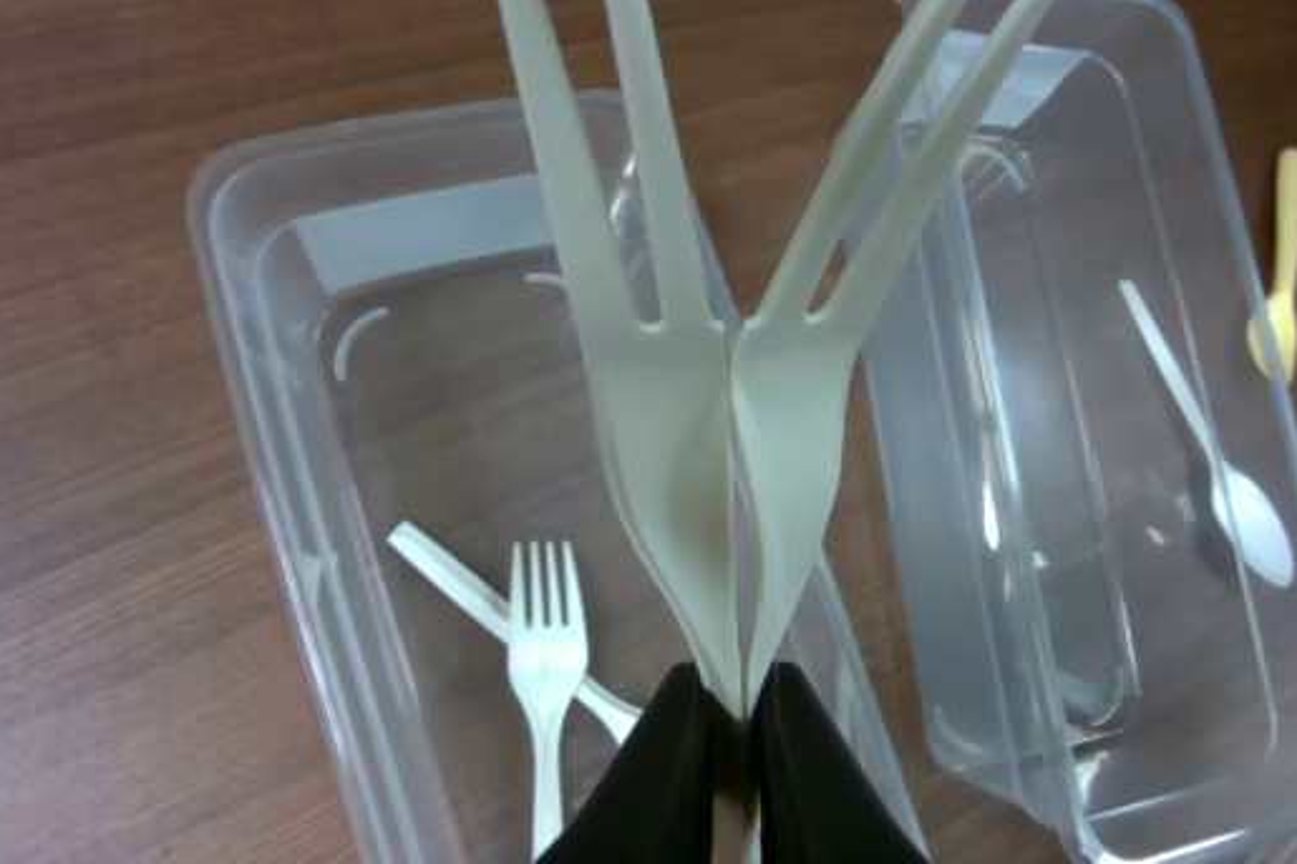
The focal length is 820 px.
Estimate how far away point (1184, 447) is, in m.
0.407
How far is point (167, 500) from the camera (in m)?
0.274
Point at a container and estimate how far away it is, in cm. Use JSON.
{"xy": [1139, 688], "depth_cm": 37.0}
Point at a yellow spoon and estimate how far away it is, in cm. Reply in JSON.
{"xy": [1290, 159], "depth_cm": 46.8}
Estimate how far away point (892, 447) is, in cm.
35.9
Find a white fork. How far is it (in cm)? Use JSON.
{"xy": [547, 658], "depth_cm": 29.9}
